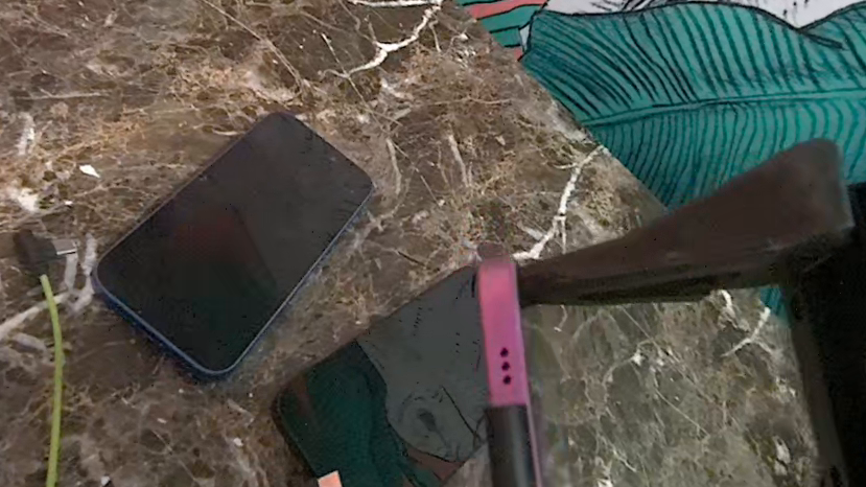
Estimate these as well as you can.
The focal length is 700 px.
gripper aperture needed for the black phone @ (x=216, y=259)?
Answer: 7.1 cm
